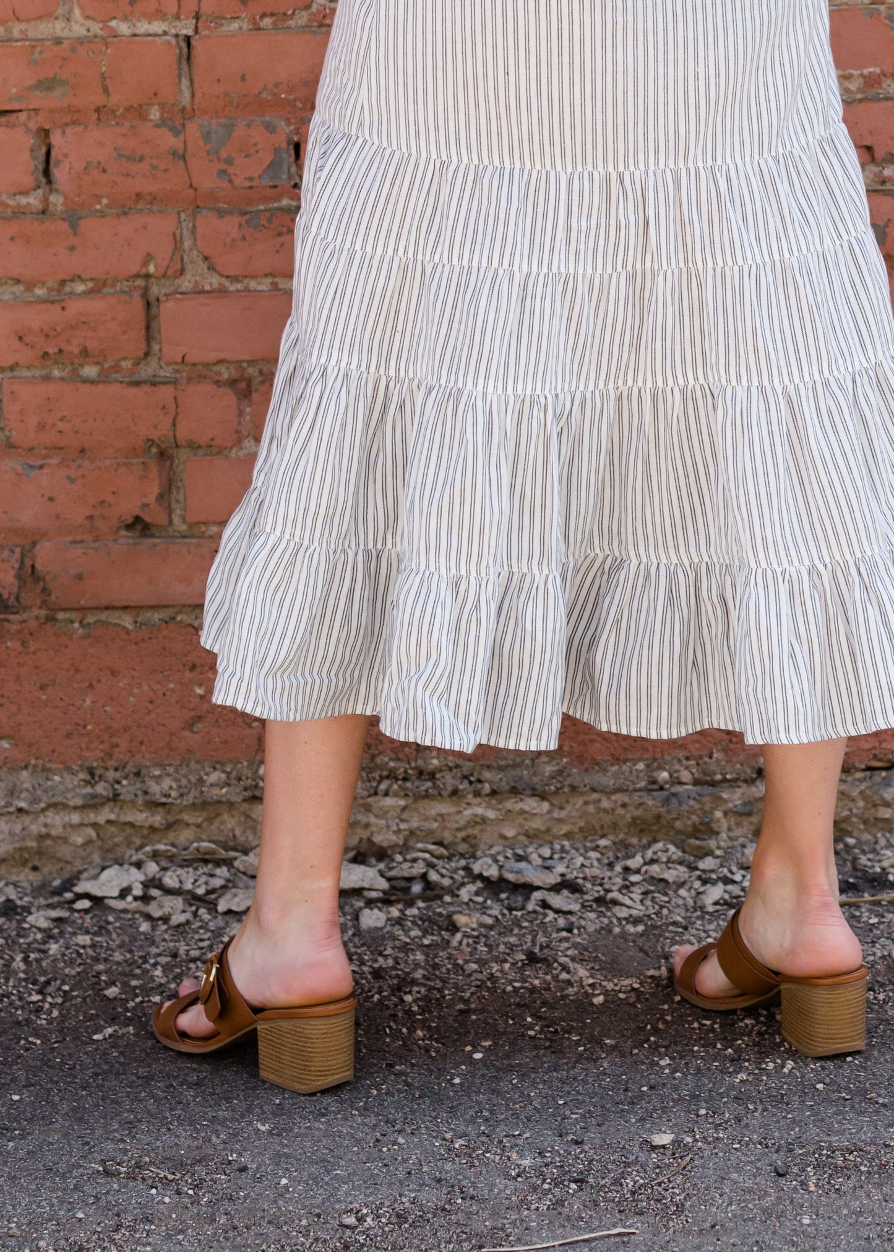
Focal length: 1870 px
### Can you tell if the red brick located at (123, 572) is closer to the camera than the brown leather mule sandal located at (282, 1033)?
No

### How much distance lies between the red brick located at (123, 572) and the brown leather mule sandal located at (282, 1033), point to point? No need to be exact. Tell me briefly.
The distance is about 0.5 meters.

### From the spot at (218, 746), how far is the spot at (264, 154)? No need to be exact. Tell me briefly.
The distance is about 0.5 meters.

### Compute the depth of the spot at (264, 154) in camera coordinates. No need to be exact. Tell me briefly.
Looks like 1.6 meters.

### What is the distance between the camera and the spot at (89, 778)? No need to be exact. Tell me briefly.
I'd say 1.7 meters.

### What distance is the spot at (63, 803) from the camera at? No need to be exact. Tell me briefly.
Somewhere near 1.7 meters.

